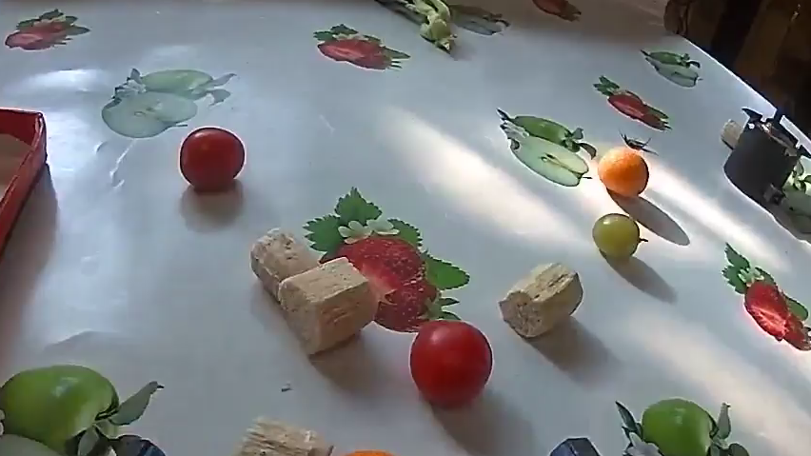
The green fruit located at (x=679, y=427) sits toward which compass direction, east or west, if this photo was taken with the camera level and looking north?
East
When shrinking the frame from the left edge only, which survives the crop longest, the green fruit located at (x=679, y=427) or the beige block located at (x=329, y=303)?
The green fruit
